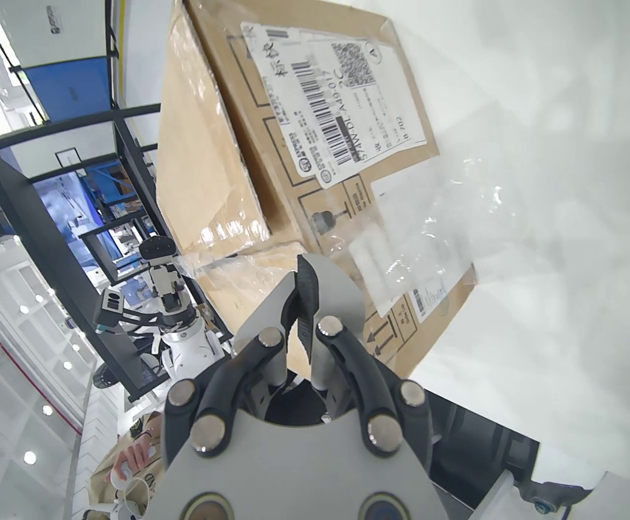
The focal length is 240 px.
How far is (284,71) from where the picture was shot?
120mm

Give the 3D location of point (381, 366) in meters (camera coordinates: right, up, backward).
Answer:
(0.025, -0.035, -0.078)

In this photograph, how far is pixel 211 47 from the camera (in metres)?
0.10

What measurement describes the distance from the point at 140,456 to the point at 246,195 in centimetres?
101.8

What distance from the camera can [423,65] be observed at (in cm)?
16.7

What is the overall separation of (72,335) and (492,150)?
6.50 meters

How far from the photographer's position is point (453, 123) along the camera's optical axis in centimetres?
17.3

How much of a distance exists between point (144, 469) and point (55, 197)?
401.1cm

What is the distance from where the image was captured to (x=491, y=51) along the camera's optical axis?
0.13 metres

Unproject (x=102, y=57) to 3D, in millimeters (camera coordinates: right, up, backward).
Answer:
(-2203, 2250, -2323)

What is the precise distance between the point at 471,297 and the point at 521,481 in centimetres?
77.8

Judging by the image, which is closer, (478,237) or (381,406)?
(381,406)

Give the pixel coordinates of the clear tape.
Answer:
(423, 231)

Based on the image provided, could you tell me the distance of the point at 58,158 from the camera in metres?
2.93

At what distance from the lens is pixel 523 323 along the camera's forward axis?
0.660ft

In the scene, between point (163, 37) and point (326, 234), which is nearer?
point (326, 234)

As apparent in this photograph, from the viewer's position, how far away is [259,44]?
0.11 meters

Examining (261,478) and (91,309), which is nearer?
(261,478)
